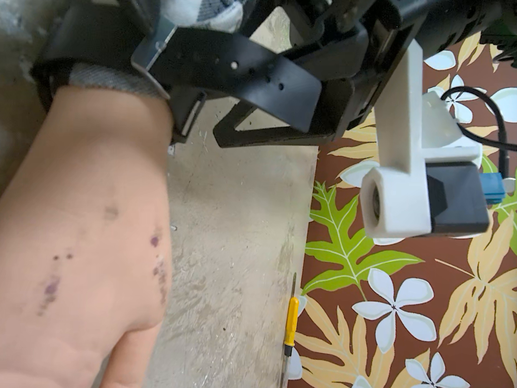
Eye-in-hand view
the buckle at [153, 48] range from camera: 9 cm
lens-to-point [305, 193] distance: 56 cm
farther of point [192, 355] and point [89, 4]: Point [192, 355]
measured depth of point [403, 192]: 13 cm
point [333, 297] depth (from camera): 63 cm
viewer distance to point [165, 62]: 9 cm
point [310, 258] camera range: 65 cm
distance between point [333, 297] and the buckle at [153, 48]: 62 cm
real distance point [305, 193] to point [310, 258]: 17 cm
